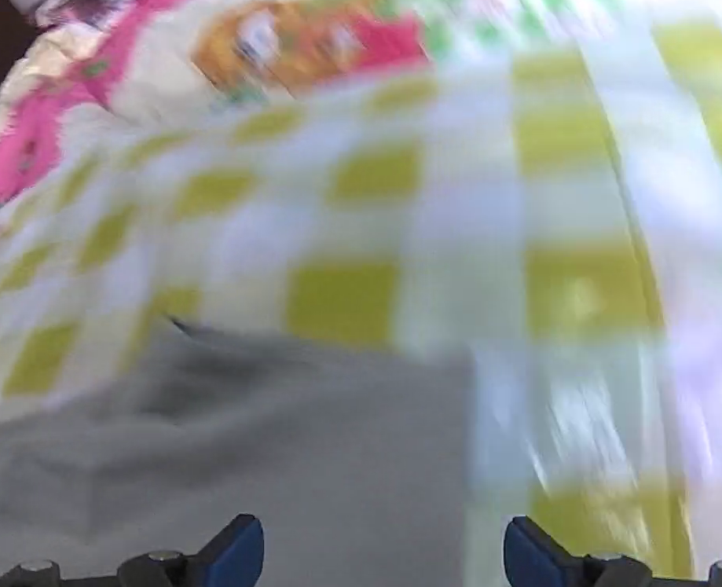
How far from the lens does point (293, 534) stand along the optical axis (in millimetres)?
192

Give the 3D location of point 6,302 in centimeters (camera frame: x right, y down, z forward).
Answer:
(-29.5, -0.4, 42.7)

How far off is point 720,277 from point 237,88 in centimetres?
52.8

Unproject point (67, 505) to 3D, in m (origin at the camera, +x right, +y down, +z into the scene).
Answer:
(-0.137, 0.093, 0.234)

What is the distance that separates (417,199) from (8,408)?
0.924 feet

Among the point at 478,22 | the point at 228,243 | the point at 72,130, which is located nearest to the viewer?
the point at 228,243

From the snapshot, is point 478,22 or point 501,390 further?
point 478,22

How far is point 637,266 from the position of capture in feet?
0.729

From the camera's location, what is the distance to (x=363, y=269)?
27.2 cm

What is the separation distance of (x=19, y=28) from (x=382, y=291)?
1439 millimetres

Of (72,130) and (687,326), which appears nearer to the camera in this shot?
(687,326)

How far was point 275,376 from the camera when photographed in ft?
0.800

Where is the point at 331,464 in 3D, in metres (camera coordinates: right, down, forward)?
(-0.011, 0.062, 0.206)

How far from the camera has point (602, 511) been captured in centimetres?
16.5

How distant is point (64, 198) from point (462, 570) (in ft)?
1.704

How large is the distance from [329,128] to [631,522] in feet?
1.086

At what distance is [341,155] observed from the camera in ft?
1.219

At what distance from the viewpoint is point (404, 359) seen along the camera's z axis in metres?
0.226

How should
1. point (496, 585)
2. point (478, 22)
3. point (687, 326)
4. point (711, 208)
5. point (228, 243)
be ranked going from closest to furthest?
point (496, 585), point (687, 326), point (711, 208), point (228, 243), point (478, 22)

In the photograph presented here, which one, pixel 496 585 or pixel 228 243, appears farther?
pixel 228 243

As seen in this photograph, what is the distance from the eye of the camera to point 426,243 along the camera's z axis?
274 mm

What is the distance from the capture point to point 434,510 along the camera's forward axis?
182 mm

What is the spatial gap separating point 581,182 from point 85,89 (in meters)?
0.801
